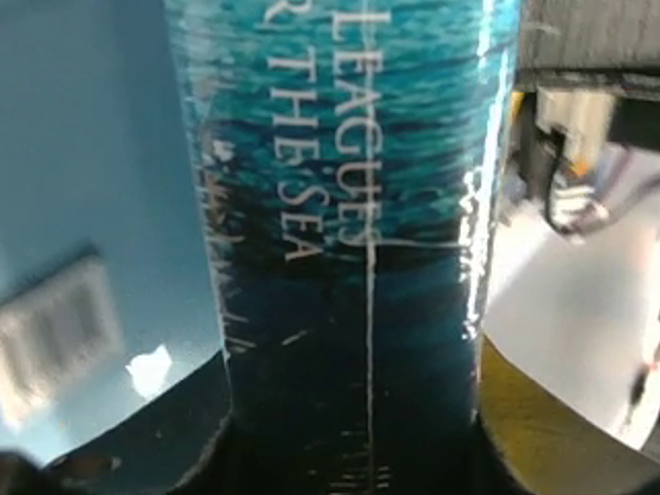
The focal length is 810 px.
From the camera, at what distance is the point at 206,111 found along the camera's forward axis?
66mm

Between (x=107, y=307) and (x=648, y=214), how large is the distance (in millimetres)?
647

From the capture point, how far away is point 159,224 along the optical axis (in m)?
0.196

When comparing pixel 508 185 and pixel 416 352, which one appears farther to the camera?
pixel 508 185

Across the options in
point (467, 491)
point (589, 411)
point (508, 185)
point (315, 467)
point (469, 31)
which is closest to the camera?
point (467, 491)

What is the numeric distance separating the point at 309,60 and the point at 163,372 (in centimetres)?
16.5

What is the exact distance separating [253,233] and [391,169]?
0.045 feet

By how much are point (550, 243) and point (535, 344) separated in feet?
0.258

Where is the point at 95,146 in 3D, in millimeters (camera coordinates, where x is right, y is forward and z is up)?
(-50, 173, 22)

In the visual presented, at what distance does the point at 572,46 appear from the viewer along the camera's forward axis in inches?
5.37

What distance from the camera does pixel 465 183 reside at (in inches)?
2.70

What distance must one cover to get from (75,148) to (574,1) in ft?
0.339

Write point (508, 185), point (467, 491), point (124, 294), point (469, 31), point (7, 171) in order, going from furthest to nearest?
point (508, 185), point (124, 294), point (7, 171), point (469, 31), point (467, 491)

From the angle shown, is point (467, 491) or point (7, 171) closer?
point (467, 491)

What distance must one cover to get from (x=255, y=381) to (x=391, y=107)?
0.032 m

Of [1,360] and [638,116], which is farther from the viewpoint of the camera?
[638,116]

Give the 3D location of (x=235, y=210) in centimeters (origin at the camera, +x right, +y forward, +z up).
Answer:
(-0.8, 7.0, 0.3)

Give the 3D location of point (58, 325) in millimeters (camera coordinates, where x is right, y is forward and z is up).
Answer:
(-59, 180, -17)

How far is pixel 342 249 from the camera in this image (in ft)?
0.228

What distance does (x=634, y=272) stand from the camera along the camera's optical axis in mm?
751

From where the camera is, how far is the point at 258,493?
0.208 ft

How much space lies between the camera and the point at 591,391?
74.3 centimetres

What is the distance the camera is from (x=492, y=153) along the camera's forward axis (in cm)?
7.0
